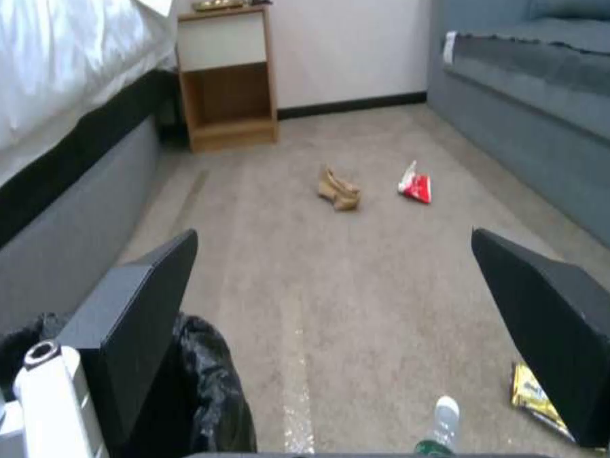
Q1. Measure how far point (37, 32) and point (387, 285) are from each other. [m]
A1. That's roughly 0.801 meters.

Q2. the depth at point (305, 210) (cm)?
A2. Close to 103.7 centimeters.

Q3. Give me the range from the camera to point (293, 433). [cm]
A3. That's 50.1 centimeters.

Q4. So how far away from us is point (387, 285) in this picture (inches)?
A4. The depth is 29.2 inches.

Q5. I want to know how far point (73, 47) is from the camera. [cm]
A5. Looks like 73.6 centimeters.

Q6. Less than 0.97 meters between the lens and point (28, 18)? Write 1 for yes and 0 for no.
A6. 1

